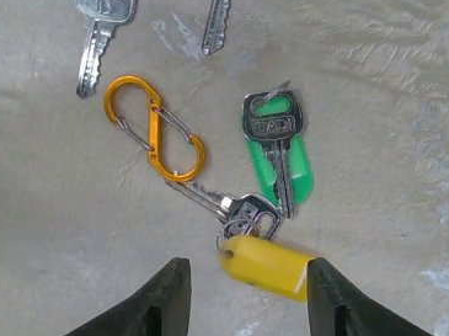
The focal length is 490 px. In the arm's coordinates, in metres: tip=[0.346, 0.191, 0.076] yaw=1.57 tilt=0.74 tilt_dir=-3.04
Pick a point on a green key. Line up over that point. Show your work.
Green key: pixel (301, 179)
Where the gripper would land: (262, 230)
Error right in the picture ≈ 0.016 m
Error up in the picture ≈ 0.023 m
Picture right, in the arm's axes = (cos(yaw), sin(yaw)) = (cos(1.57), sin(1.57)) = (0.001, 1.000)
Picture up, in the arm's axes = (-sin(yaw), cos(yaw)) = (-1.000, 0.001)
Move = error right × picture right + error up × picture up = 0.016 × (0.001, 1.000) + 0.023 × (-1.000, 0.001) = (-0.023, 0.016) m
New position = tip + move = (0.346, 0.191) + (-0.023, 0.016) = (0.323, 0.207) m
Length of the move = √((-0.023)² + 0.016²) = 0.028 m
Lined up before the move (within 0.02 m)? 0.028 ≥ 0.02, so no
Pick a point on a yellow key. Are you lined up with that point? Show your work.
Yellow key: pixel (258, 262)
Where the gripper would land: (262, 230)
Error right in the picture ≈ -0.002 m
Error up in the picture ≈ -0.013 m
Picture right, in the arm's axes = (cos(yaw), sin(yaw)) = (cos(1.57), sin(1.57)) = (0.001, 1.000)
Picture up, in the arm's axes = (-sin(yaw), cos(yaw)) = (-1.000, 0.001)
Move = error right × picture right + error up × picture up = -0.002 × (0.001, 1.000) + (-0.013) × (-1.000, 0.001) = (0.013, -0.002) m
New position = tip + move = (0.346, 0.191) + (0.013, -0.002) = (0.359, 0.189) m
Length of the move = √(0.013² + (-0.002)²) = 0.013 m
Lined up (within 0.02 m)? 0.013 < 0.02, so yes
